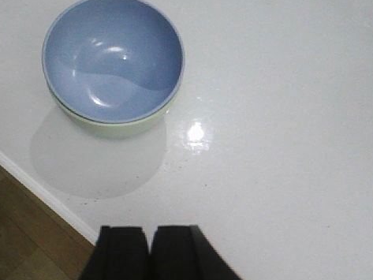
[INFO] breadth of the blue bowl at <114, 55> (m): 0.14
[INFO] the blue bowl at <114, 55> camera range (m): 0.43
